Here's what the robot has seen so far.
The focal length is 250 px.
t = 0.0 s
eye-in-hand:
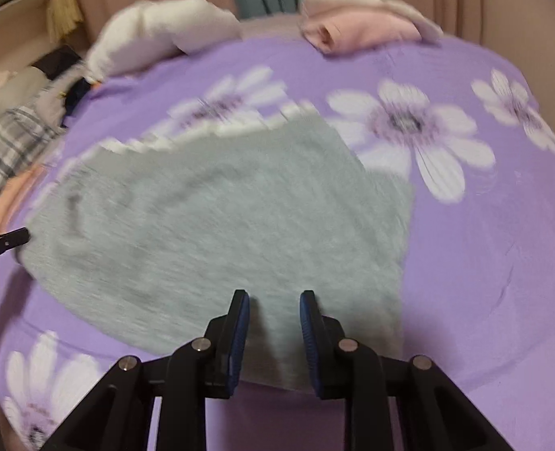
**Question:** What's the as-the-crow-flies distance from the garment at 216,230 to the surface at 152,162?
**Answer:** 128 mm.

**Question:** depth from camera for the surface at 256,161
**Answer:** 211 mm.

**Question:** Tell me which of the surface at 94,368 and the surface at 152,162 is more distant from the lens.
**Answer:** The surface at 152,162.

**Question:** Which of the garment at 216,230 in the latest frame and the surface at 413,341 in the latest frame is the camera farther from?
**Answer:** The garment at 216,230 in the latest frame.

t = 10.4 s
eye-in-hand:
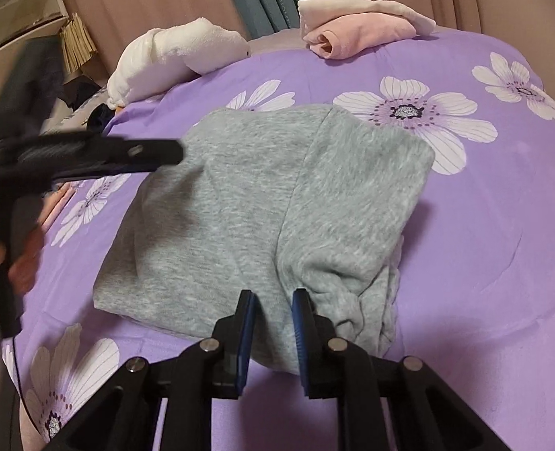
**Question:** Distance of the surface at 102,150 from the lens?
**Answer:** 104 mm.

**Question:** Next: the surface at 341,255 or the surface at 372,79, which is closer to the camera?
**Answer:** The surface at 341,255.

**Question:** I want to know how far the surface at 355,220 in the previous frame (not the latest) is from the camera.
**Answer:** 158 mm.

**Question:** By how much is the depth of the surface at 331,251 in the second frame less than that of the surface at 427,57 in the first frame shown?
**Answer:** 220 mm.

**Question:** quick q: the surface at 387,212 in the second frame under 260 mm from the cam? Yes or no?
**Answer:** Yes.

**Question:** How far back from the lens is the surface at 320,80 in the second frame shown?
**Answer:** 390 mm.

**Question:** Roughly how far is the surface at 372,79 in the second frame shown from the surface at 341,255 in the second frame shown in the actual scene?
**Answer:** 370 mm.

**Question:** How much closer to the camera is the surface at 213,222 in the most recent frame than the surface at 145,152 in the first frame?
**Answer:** 98 mm.

